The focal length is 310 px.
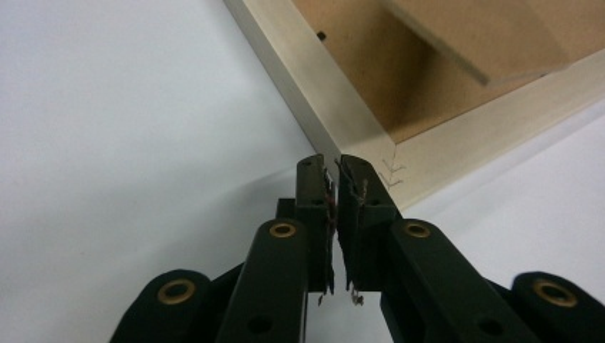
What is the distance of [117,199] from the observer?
0.12 meters

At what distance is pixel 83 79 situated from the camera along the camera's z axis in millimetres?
138

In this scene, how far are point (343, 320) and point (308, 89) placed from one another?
0.09m

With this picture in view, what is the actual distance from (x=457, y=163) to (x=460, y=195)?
0.047ft

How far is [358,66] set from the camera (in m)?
0.16

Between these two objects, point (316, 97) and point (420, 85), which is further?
point (420, 85)

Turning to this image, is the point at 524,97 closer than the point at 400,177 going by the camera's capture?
No

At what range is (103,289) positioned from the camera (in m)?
0.10

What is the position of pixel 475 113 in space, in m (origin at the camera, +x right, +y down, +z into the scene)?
(0.086, -0.029, 0.154)

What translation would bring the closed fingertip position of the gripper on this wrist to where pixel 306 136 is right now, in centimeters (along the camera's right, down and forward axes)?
(-0.8, -2.4, 2.9)

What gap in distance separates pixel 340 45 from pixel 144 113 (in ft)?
0.34

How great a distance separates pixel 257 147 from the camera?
0.14m

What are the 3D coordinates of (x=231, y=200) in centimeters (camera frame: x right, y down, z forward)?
(-2.8, 1.2, 12.4)

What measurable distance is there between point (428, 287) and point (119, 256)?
0.341 feet

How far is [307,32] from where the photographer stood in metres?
0.14

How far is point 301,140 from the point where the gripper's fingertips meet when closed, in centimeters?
3.6

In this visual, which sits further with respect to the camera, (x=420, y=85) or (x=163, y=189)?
(x=420, y=85)

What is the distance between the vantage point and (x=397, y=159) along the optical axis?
122 mm

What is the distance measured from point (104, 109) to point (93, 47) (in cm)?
3.7

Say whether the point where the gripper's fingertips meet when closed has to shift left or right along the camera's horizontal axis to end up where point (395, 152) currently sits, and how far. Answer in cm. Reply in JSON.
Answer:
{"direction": "right", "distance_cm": 2.8}

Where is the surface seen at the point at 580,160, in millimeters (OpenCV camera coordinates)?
(144, -6, 159)

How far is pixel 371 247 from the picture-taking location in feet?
0.26

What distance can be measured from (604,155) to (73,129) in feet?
0.85

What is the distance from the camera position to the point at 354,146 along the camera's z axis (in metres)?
0.12

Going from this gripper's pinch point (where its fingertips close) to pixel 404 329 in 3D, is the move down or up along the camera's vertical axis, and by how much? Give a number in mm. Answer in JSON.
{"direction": "down", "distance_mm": 25}
